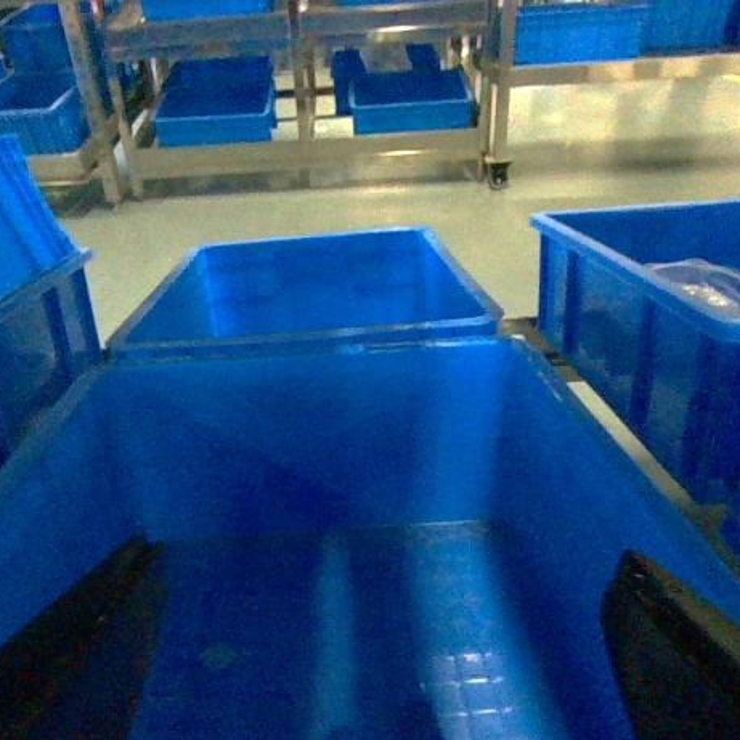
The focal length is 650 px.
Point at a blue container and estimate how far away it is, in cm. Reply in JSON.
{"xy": [296, 281], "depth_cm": 88.0}
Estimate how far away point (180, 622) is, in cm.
45.0
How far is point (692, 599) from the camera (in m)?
0.09
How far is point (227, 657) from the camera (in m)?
0.42
